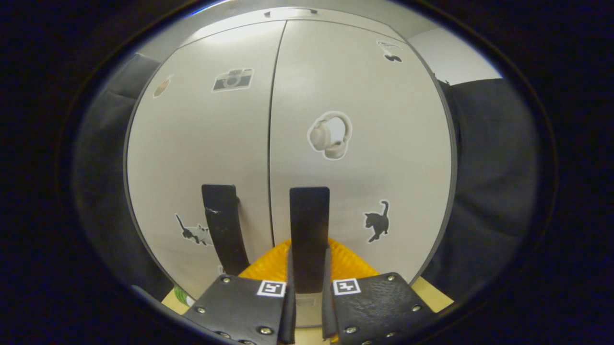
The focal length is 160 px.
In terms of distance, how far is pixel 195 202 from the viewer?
12.7 centimetres

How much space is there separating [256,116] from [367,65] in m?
0.16

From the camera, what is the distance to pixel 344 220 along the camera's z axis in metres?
0.14

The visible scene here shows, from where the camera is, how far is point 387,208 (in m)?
0.15

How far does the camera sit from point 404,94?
0.14m

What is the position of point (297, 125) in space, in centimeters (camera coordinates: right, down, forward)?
(-1.0, -5.3, 13.3)

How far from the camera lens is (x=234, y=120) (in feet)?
0.41

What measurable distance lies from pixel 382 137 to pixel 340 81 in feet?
0.27

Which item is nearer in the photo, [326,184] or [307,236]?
[307,236]

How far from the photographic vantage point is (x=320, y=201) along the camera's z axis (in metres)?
0.11

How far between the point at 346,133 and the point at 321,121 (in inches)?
1.07

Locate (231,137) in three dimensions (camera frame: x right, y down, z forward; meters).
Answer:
(-0.071, -0.041, 0.127)

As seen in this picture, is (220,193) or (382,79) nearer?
(220,193)

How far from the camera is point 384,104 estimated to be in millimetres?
139

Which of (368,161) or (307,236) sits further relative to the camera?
(368,161)

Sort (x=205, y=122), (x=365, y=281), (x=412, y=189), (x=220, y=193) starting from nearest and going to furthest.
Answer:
(x=365, y=281)
(x=220, y=193)
(x=205, y=122)
(x=412, y=189)

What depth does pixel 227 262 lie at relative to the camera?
0.334ft

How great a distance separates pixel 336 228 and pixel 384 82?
20.1 cm

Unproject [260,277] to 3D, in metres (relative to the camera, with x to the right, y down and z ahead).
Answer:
(-0.029, 0.072, 0.073)

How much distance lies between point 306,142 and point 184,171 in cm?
13.2

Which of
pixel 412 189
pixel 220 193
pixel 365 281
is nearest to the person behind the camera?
pixel 365 281

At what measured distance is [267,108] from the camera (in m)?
0.13

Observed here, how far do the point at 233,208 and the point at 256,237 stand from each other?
0.06 metres
